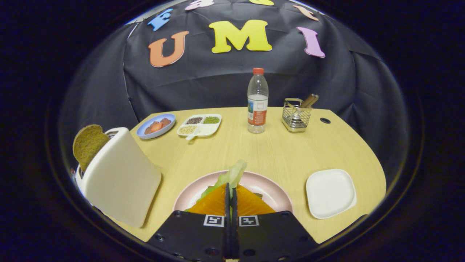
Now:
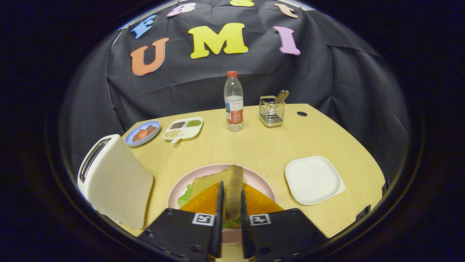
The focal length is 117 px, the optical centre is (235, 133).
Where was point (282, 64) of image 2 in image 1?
[306, 66]
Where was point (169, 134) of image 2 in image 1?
[184, 129]
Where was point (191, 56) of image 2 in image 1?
[213, 50]
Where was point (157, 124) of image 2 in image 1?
[173, 117]
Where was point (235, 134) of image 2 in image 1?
[255, 136]
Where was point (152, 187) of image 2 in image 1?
[159, 186]
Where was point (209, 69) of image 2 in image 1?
[231, 65]
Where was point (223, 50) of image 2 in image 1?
[245, 46]
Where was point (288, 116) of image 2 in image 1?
[312, 122]
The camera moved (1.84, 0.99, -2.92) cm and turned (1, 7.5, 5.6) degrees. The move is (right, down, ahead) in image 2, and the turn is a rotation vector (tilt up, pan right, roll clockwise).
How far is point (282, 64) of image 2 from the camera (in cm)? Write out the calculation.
In image 1: (306, 66)
Lens distortion: too large to triangulate
Estimated depth ~ 61.1 cm
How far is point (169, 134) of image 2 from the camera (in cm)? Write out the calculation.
In image 1: (184, 129)
Lens distortion: too large to triangulate
Estimated depth ~ 41.6 cm
